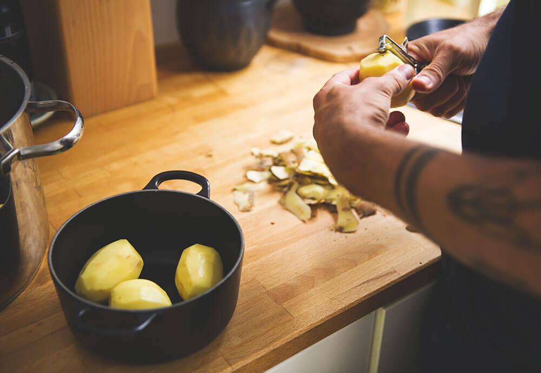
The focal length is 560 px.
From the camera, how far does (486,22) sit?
32.0 inches

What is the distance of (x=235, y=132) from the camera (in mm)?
1014

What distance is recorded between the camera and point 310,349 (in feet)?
2.33

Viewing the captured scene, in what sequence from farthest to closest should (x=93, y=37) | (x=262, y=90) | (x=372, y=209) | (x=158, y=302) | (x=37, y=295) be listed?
(x=262, y=90), (x=93, y=37), (x=372, y=209), (x=37, y=295), (x=158, y=302)

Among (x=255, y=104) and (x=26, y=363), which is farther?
(x=255, y=104)

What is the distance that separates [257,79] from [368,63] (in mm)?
534

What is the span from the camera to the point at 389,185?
0.49m

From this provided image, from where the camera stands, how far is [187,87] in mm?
1169

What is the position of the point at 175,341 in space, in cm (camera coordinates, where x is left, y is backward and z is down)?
(9, -55, 15)

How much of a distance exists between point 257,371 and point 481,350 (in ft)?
0.99

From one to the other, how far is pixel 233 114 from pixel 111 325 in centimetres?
61

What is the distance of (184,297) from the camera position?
60 cm

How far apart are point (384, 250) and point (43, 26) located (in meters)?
0.72

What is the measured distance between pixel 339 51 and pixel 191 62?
0.34 meters

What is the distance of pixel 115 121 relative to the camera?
1044mm

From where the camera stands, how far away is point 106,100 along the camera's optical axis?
3.48 ft

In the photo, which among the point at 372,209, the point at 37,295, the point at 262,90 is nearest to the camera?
the point at 37,295

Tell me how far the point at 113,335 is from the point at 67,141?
206 millimetres

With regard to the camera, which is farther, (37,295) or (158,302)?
(37,295)

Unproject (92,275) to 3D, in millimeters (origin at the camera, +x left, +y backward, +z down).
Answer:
(189, -593, 95)

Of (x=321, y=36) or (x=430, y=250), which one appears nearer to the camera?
(x=430, y=250)

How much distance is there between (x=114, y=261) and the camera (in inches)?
23.9

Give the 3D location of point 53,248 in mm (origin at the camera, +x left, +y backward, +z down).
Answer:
(223, -574, 64)
